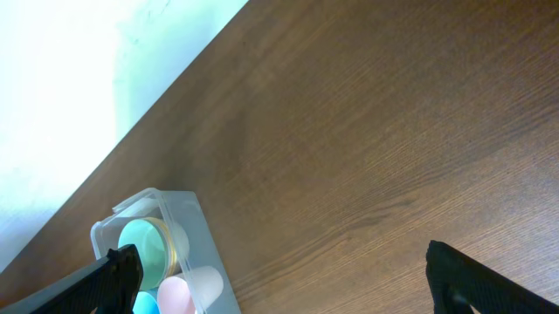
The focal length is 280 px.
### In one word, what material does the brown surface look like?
Wood

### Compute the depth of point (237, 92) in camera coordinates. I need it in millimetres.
about 497 mm

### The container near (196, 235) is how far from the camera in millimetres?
about 468 mm

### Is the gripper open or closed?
It is open.

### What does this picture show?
A clear plastic bin holding pastel green, pink and blue items sits at the lower left of a brown wood-grain surface, with a pale area beyond its edge and dark gripper fingers at the bottom corners.

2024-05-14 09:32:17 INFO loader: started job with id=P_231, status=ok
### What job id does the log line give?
P_231

